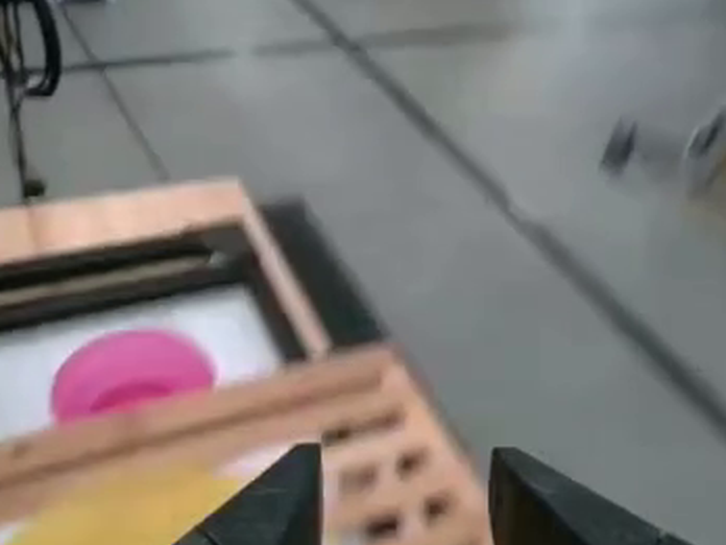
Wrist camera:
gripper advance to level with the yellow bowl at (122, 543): 12 centimetres
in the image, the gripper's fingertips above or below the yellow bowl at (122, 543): above
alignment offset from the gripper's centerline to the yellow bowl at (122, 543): left by 10 centimetres; down by 10 centimetres
